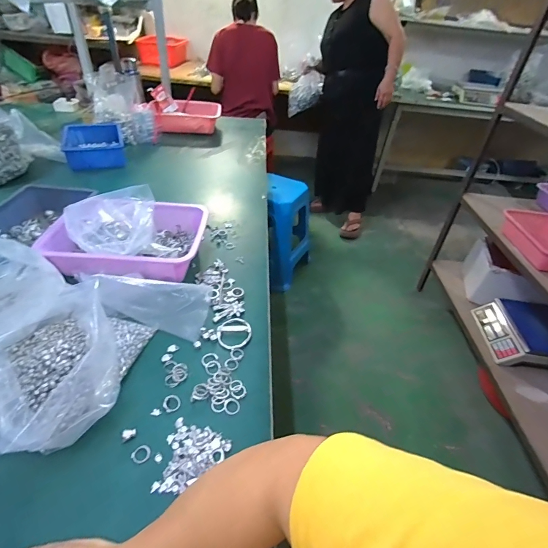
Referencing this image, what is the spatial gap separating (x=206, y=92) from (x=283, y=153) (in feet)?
2.284

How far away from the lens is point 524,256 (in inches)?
40.51

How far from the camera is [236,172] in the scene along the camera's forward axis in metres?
1.146

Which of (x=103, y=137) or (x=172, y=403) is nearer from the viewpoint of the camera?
(x=172, y=403)

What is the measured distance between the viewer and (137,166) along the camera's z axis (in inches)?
44.49

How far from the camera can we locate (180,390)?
19.50 inches

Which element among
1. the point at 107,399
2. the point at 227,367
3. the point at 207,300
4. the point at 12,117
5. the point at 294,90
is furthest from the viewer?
the point at 294,90

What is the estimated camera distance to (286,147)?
2.422m

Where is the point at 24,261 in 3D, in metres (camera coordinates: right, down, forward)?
(-0.349, -0.017, 0.462)

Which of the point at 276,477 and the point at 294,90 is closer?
the point at 276,477

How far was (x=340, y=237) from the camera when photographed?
212.8cm

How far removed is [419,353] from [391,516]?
1404 millimetres

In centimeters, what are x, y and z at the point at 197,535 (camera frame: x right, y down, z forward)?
(-6.7, 23.0, 29.0)

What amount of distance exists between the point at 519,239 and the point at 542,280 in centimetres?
17.2

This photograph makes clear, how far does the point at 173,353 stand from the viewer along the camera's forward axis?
54.4 cm

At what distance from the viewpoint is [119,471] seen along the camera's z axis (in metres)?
0.407

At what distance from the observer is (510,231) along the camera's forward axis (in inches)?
43.51

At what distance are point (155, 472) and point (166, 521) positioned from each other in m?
0.120

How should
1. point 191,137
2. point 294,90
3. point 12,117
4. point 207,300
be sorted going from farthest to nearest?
point 294,90 → point 191,137 → point 12,117 → point 207,300

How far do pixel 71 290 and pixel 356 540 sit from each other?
1.558 feet

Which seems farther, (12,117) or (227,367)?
(12,117)

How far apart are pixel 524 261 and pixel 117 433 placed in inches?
46.80

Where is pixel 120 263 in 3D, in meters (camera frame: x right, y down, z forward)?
(-0.291, -0.020, 0.629)
